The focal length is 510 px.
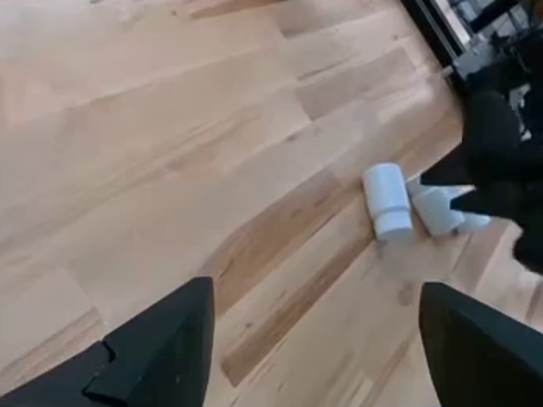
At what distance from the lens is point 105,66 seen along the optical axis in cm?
38.2

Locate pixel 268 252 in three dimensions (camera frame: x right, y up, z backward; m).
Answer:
(-0.002, -0.040, -0.412)

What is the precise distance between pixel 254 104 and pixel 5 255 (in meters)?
0.260

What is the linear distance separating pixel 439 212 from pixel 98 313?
391 mm

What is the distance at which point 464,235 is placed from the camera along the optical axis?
627 millimetres

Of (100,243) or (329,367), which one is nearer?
(100,243)

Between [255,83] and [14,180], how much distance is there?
0.250 metres

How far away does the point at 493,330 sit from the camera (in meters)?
0.079

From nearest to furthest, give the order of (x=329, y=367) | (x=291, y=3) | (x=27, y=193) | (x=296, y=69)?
(x=27, y=193), (x=329, y=367), (x=296, y=69), (x=291, y=3)

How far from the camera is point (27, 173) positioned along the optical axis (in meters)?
0.313

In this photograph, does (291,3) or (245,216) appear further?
(291,3)

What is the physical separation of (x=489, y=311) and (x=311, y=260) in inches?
13.87

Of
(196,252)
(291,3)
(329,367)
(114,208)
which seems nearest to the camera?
(114,208)

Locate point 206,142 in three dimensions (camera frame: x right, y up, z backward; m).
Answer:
(-0.053, 0.050, -0.416)

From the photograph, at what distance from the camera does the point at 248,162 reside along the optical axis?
1.437 ft

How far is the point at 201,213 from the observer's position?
0.385m

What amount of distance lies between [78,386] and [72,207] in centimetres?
28.0

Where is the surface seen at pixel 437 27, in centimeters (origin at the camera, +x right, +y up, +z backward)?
(26.3, 27.8, -79.7)

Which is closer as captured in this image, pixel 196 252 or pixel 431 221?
pixel 196 252

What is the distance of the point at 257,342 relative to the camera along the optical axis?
0.370 m

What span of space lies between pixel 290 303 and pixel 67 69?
0.791 ft

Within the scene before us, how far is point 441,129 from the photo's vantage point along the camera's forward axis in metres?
0.703

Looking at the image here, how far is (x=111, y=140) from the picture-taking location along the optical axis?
0.360 meters
